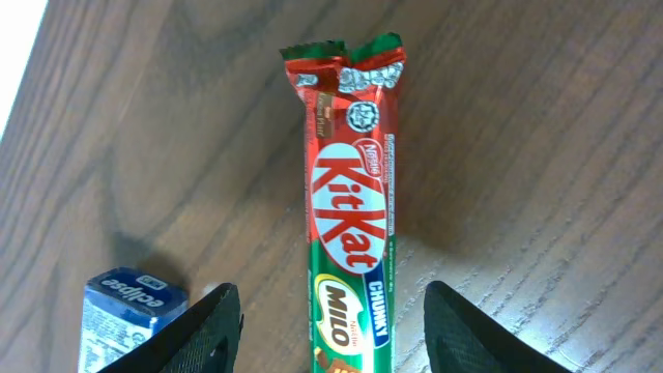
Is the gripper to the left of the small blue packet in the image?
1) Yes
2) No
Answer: 2
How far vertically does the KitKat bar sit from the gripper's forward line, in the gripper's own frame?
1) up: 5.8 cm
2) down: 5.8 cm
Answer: 1
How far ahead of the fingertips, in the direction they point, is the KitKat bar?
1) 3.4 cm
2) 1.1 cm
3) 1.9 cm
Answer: 1
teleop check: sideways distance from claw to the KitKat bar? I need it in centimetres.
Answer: right: 0.5 cm
